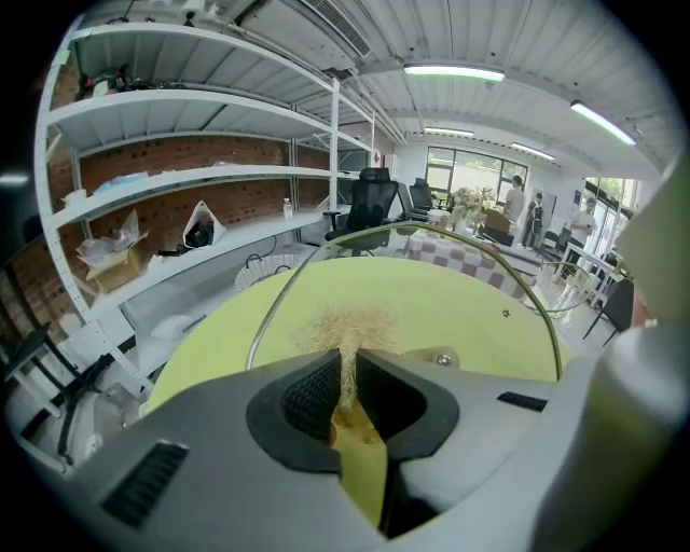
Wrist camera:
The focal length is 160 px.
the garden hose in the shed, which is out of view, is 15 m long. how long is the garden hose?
the garden hose is 15 m long.
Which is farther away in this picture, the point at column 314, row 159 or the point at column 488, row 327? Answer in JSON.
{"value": "point at column 314, row 159"}
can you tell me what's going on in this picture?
a gripper holds a bundle of thin, straw-coloured strands over a round surface, in a room with shelves, chairs and a few people in the background.
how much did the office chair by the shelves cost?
i can't tell its price from the photo.
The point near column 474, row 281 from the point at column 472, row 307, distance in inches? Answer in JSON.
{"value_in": 4.2}
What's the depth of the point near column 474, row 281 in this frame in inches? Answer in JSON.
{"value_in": 12.3}
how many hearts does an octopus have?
three hearts
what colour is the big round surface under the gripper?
yellow-green
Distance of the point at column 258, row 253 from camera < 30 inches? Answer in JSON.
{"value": false}
